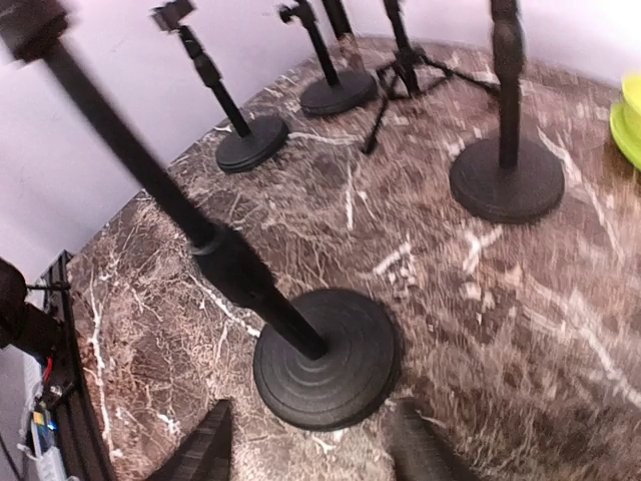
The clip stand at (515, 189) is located 25 cm from the end effector's fingertips.
